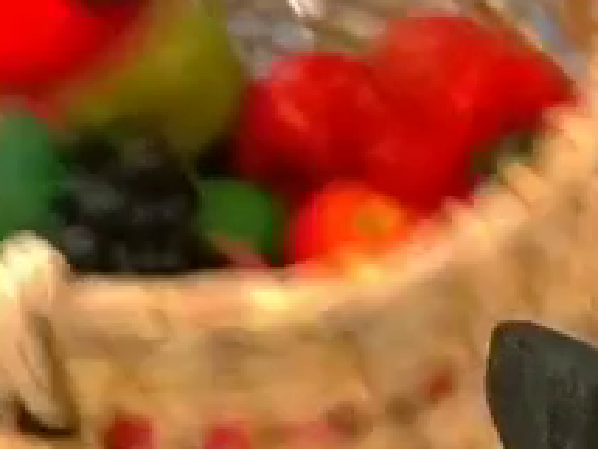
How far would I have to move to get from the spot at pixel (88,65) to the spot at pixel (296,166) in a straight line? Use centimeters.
11.4 cm
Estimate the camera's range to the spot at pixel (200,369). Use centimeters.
17.4 cm
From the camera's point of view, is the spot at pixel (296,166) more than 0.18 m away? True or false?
true
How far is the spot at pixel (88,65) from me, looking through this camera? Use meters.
0.263 m
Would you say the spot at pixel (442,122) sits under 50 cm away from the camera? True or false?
true
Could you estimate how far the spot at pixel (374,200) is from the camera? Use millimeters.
336 mm
